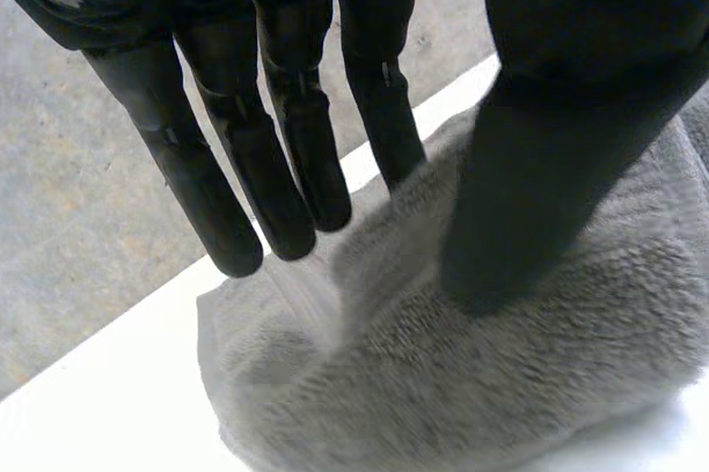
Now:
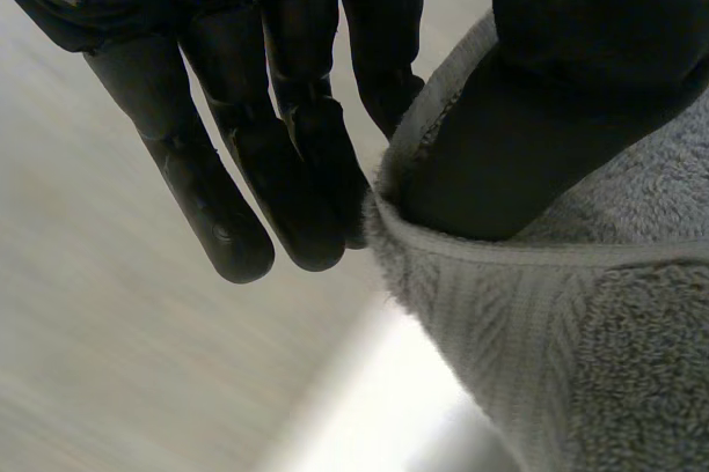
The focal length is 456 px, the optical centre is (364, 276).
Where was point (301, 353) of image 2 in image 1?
[164, 211]
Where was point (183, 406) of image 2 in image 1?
[15, 217]
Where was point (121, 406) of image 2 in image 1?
out of view
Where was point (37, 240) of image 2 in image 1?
out of view
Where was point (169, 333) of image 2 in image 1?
[21, 136]
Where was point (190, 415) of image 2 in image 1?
[20, 229]
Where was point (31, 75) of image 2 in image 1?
out of view
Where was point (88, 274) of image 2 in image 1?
out of view
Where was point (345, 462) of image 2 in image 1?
[163, 315]
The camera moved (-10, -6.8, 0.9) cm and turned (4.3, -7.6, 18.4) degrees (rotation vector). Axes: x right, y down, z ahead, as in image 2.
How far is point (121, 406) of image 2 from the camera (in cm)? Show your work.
Match in image 1: out of view, so can't triangulate
Depth ≈ 52.1 cm
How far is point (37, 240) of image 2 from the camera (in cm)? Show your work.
Match in image 1: out of view, so can't triangulate
Depth ≈ 48.8 cm
